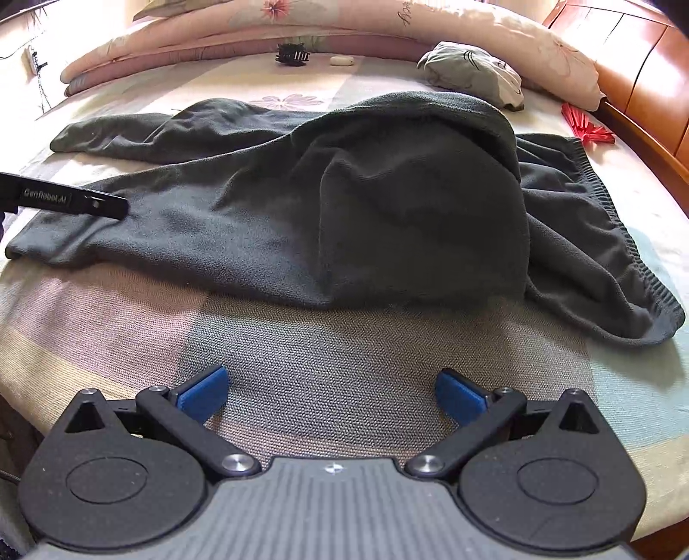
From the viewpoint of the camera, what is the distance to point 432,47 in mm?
598

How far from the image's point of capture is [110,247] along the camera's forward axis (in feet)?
0.633

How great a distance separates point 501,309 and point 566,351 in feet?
0.172

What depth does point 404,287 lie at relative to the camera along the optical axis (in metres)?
0.168

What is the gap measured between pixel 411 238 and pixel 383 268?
0.075ft

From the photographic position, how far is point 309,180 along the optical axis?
0.216m

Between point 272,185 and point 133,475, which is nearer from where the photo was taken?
point 133,475

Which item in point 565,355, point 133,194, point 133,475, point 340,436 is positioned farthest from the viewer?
point 133,194

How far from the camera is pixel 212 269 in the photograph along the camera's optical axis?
0.600 feet

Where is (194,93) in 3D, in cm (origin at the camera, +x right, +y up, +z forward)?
(-25.5, 37.1, 45.8)

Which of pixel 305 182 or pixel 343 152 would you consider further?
pixel 305 182

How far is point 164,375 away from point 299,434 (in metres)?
0.079

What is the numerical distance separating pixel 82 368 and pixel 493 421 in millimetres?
206

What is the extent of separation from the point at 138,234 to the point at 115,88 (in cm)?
87.3

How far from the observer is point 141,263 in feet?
0.620

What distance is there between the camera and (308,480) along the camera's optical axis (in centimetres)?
5.3

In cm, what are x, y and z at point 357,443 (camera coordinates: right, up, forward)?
(1.0, -6.5, 13.2)

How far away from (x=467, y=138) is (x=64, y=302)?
288mm

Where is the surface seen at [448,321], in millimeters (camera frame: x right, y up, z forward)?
(64, -13, 171)

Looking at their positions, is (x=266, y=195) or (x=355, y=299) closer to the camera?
(x=355, y=299)

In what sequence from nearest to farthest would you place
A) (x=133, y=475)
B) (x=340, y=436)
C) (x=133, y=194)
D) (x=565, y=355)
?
(x=133, y=475)
(x=340, y=436)
(x=565, y=355)
(x=133, y=194)

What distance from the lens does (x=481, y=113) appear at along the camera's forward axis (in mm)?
150

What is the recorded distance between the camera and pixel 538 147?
28.7 centimetres
